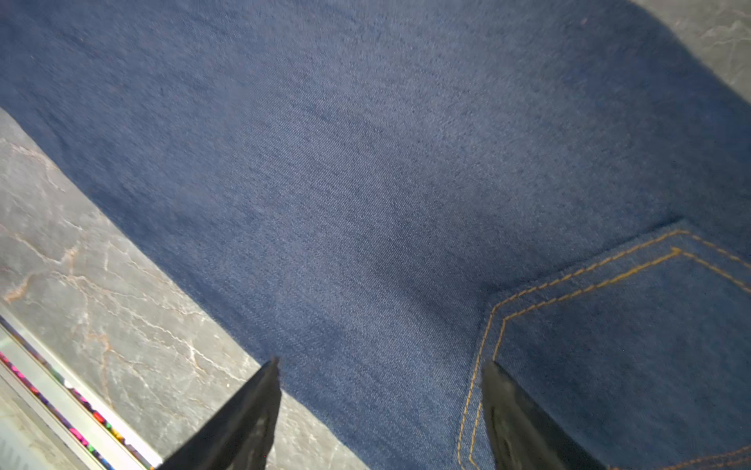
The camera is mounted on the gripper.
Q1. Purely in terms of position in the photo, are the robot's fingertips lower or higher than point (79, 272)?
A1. The robot's fingertips are lower in the photo.

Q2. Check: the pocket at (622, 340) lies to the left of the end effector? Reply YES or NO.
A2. NO.

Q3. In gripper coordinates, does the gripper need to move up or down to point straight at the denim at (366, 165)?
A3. It's up in the gripper's frame.

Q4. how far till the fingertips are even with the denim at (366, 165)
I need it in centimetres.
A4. About 8.4 cm.

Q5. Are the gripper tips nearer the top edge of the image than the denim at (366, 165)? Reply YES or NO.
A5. NO.

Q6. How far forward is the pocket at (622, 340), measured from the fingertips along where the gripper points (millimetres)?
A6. Still 26 mm.

